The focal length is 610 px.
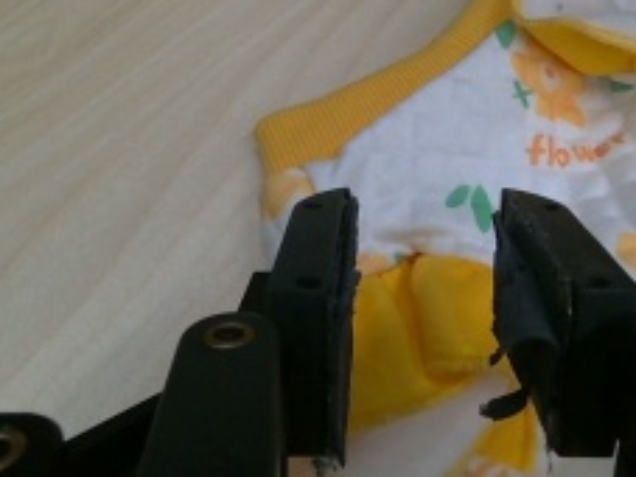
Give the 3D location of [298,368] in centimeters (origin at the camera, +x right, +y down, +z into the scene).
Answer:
(-0.2, 1.6, 7.6)

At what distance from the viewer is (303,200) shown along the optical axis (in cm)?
9.9

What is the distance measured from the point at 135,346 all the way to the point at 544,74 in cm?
13.0

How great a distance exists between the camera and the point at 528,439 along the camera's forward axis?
132 millimetres

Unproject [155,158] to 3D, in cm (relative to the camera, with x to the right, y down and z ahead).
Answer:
(-4.6, -2.3, 17.8)

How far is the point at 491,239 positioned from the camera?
0.142m

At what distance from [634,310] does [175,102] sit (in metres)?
0.149

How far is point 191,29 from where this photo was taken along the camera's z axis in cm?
19.6

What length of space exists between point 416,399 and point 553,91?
9.1cm

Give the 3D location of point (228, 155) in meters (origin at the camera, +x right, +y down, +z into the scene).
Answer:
(-0.026, -0.024, 0.178)

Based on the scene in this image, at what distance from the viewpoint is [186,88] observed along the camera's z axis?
7.37 inches

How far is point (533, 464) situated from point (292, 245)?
84mm

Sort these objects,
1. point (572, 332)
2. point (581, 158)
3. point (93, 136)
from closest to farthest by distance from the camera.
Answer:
point (572, 332) < point (581, 158) < point (93, 136)

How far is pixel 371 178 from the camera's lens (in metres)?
0.151

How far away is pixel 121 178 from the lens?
17.6 cm

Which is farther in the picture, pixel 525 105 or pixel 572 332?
pixel 525 105

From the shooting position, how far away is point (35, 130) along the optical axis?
0.597 ft

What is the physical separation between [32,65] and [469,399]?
160 mm

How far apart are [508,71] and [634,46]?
32 mm

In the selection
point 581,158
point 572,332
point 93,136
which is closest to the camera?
point 572,332

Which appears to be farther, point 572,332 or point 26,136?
point 26,136

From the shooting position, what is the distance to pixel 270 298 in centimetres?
7.5

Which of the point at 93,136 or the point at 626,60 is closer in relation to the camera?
the point at 626,60
